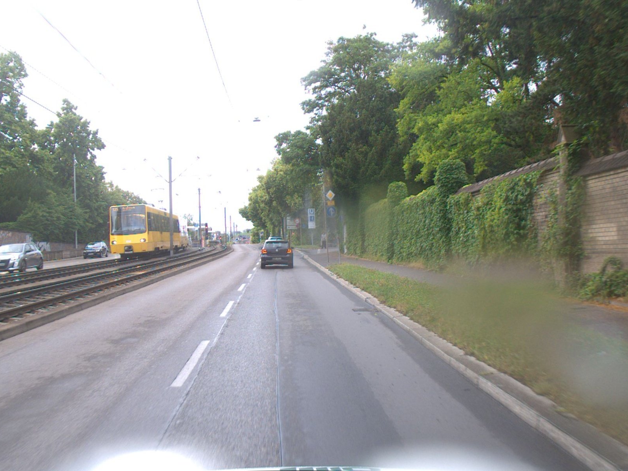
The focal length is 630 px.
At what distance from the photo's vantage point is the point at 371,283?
17.3 metres

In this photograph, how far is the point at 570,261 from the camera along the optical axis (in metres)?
13.2

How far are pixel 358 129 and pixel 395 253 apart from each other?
13.3 metres

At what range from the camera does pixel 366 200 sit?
1499 inches

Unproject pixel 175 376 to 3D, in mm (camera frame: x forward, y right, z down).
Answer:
(7262, -1597, 1554)

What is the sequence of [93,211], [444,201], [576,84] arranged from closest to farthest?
[576,84] → [444,201] → [93,211]

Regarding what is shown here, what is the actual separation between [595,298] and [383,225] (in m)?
20.5

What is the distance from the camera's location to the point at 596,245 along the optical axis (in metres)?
12.8

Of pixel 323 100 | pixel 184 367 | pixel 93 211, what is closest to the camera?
pixel 184 367

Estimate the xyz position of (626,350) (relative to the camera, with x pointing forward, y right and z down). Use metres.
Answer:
(6.97, 3.39, 1.19)

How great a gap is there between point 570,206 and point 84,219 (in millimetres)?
63300

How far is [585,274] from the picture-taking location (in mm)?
12987

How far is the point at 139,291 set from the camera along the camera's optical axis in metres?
18.8

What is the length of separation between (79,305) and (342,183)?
85.3 ft

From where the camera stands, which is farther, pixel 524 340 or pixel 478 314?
pixel 478 314

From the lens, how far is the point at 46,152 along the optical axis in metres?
72.9

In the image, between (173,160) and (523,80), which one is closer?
(523,80)

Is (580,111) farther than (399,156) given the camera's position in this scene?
No

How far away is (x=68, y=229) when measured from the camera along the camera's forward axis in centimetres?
6467

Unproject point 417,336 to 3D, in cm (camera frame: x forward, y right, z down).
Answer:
(981, 159, 148)

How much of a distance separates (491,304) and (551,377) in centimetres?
560

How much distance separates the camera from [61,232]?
206ft

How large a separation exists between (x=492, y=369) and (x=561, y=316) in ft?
12.9
